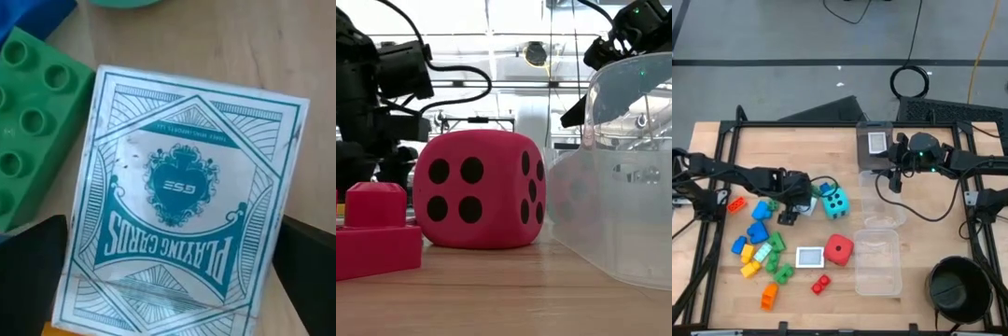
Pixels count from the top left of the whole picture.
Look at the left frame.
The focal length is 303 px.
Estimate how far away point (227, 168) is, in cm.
8.9
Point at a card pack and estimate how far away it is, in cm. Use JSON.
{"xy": [180, 201], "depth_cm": 9.2}
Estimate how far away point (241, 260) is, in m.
0.091
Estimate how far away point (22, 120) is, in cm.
9.6
